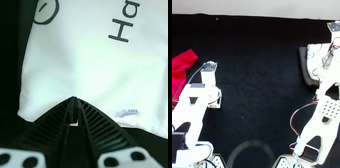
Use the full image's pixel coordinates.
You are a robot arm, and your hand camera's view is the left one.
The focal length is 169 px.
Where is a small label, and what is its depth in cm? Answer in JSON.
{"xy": [127, 112], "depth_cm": 15.1}
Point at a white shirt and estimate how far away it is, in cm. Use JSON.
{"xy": [113, 62], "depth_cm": 14.7}
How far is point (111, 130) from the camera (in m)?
0.097
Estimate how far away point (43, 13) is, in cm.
13.7
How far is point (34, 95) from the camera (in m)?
0.141
